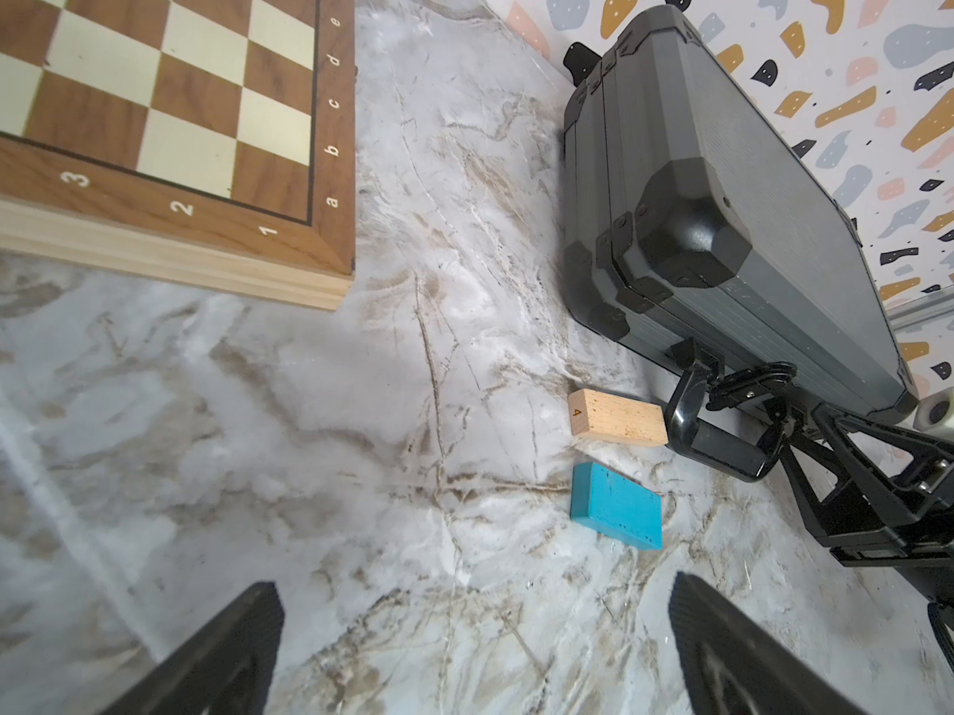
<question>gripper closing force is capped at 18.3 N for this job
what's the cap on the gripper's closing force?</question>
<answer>18.3 N</answer>
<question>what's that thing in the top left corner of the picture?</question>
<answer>it's a wooden chessboard with letters and numbers along its edges.</answer>
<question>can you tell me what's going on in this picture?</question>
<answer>a marble-patterned surface holds a few objects, with a black robotic gripper reaching in from the right and a colorful terrazzo-style pattern behind.</answer>
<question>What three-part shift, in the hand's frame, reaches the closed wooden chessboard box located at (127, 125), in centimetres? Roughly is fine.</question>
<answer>Left 11 cm, then up 10 cm, then forward 9 cm</answer>
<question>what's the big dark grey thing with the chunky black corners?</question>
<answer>it's a hard carrying case with a handle.</answer>
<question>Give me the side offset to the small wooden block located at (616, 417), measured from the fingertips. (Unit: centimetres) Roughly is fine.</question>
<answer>Right 9 cm</answer>
